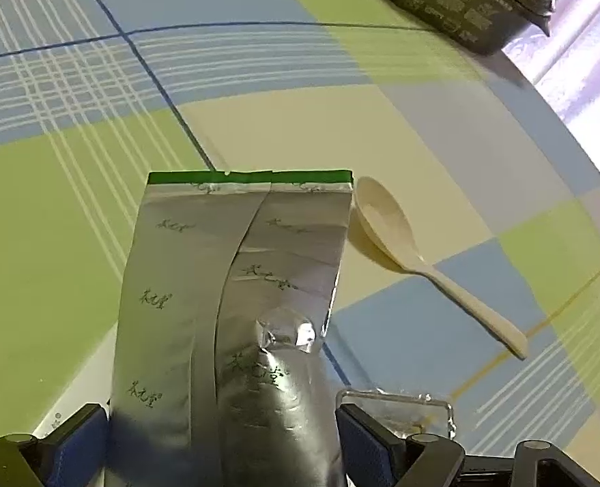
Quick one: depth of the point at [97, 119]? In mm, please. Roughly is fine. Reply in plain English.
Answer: 248mm, roughly.
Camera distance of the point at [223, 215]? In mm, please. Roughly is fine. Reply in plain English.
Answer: It's 146mm away.
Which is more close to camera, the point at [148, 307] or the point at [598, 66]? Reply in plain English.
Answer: The point at [148, 307], I think.
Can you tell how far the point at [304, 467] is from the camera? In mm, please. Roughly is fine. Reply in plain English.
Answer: 96mm, roughly.
